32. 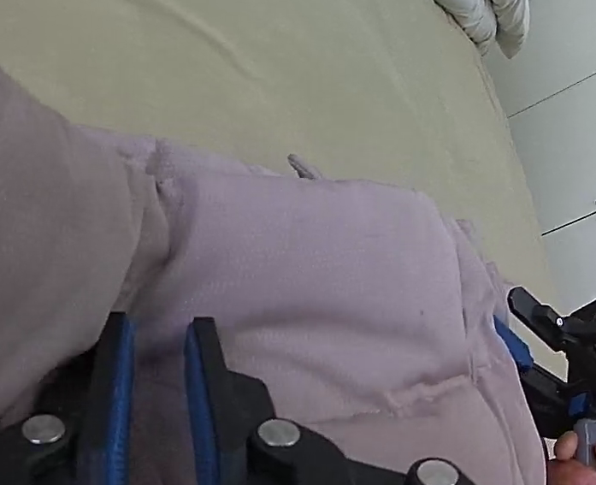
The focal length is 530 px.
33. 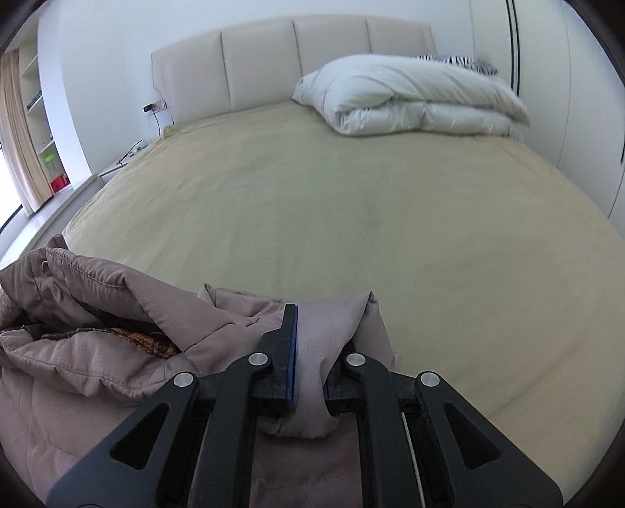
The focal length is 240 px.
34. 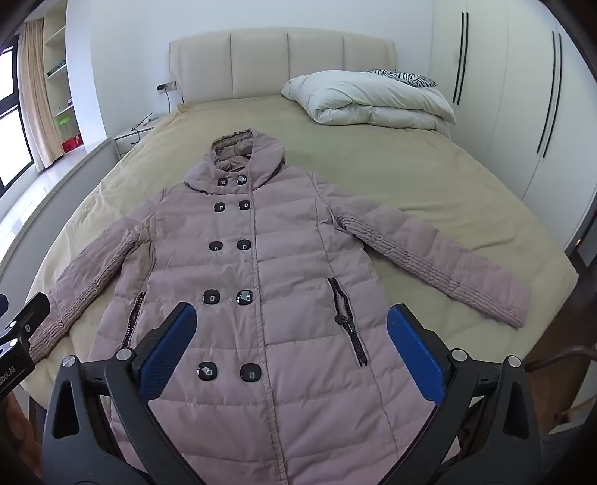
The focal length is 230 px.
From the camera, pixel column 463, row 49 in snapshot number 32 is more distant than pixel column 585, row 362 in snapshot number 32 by 75.6 cm.
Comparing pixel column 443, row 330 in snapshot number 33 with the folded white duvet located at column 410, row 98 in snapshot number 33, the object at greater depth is the folded white duvet located at column 410, row 98 in snapshot number 33.
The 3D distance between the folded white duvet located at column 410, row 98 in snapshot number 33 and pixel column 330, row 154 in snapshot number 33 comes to 29.7 cm.
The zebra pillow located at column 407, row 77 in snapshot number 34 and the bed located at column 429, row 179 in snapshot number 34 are 103.7 cm apart.
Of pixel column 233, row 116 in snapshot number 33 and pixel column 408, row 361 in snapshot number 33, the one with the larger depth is pixel column 233, row 116 in snapshot number 33.
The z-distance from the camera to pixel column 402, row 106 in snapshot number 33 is 54.9 cm.
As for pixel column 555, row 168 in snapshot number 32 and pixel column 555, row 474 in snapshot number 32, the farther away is pixel column 555, row 168 in snapshot number 32.
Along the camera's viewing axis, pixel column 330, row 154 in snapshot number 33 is 58.4 cm out.
